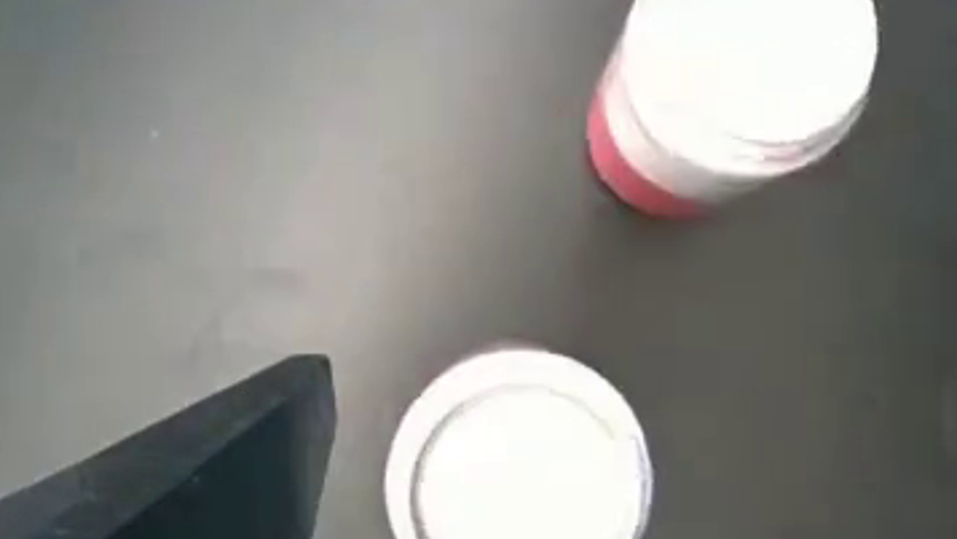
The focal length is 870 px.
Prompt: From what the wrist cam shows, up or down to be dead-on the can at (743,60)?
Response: Shift up.

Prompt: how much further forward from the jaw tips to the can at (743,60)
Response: The can at (743,60): 4.8 inches.

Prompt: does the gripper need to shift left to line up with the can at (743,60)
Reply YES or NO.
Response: NO

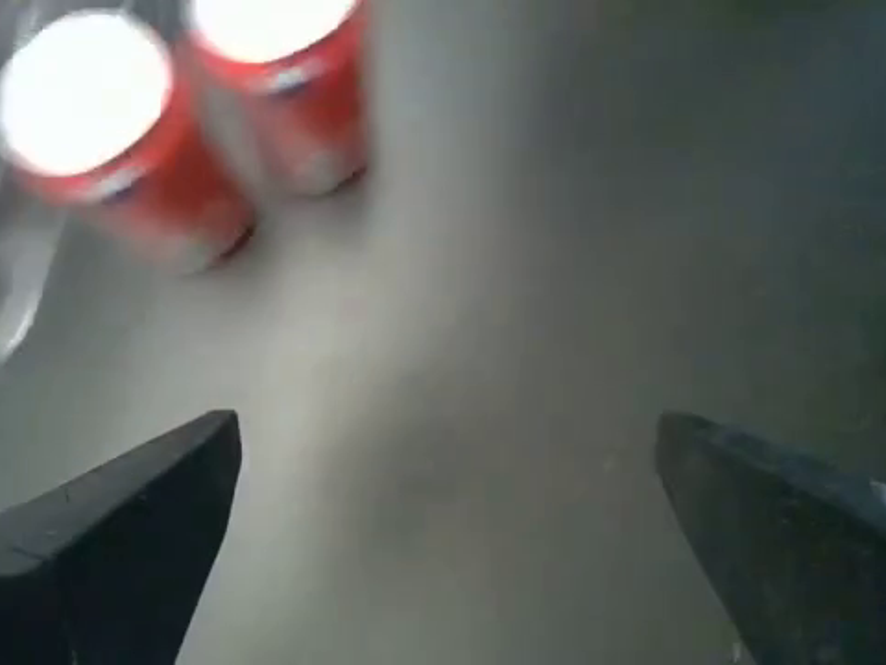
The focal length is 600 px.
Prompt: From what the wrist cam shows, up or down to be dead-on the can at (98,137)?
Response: Shift up.

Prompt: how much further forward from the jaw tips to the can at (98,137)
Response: The can at (98,137): 4.7 inches.

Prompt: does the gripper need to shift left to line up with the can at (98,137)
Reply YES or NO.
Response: YES

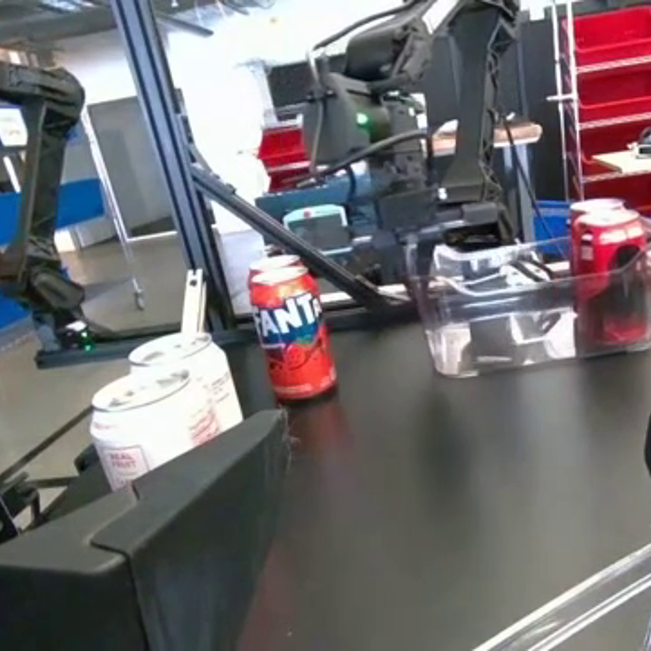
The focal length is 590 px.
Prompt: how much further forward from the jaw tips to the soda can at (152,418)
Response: The soda can at (152,418): 7.2 inches.

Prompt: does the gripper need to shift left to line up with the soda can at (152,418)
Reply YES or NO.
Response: YES

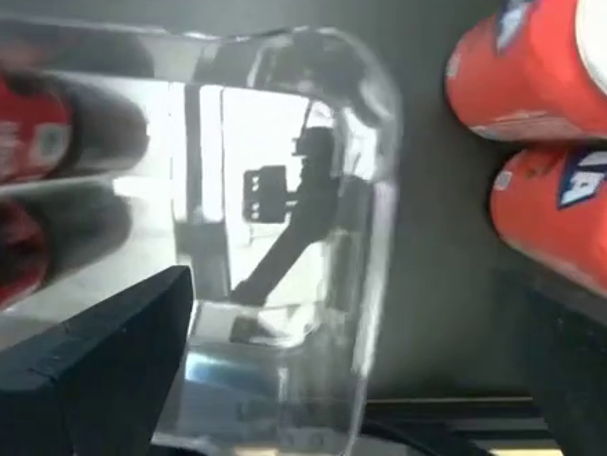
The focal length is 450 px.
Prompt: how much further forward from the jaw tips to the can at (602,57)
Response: The can at (602,57): 1.3 inches.

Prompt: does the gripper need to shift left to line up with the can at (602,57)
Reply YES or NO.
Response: NO

